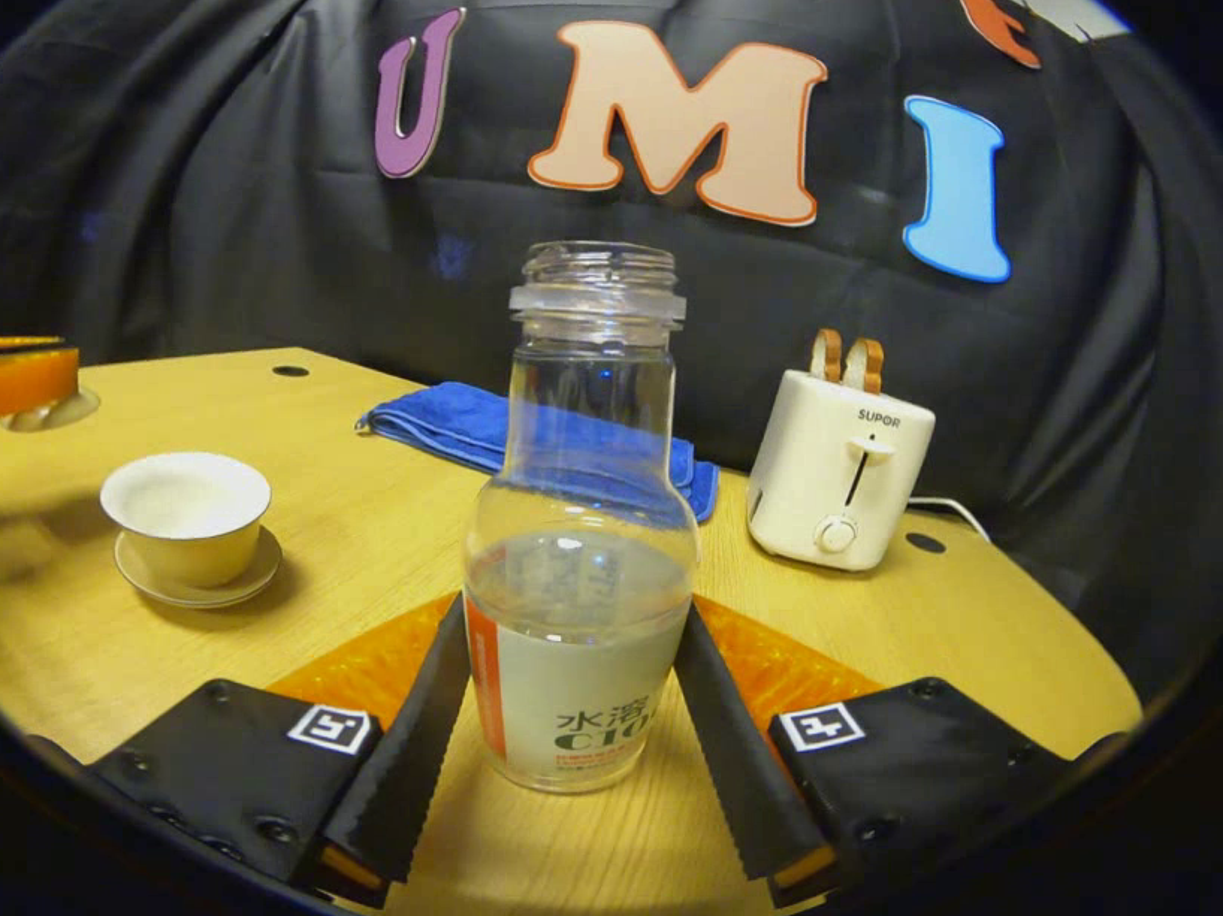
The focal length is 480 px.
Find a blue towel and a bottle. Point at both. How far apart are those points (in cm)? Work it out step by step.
Blue towel: pixel (447, 417), depth: about 51.6 cm
Bottle: pixel (580, 544), depth: about 9.4 cm
Offset in the image plane: about 14.8 cm
Depth offset = 51.6 - 9.4 = 42.2 cm
Total distance = sqrt(offset in the image plane^2 + depth offset^2) = sqrt(14.8^2 + 42.2^2) = 44.7 cm
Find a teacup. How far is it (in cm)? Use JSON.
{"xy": [189, 499], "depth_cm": 17.3}
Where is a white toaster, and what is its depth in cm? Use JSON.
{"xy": [846, 437], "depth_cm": 31.7}
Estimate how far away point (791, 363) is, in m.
0.535
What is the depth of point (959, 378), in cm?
45.7
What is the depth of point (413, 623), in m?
0.114
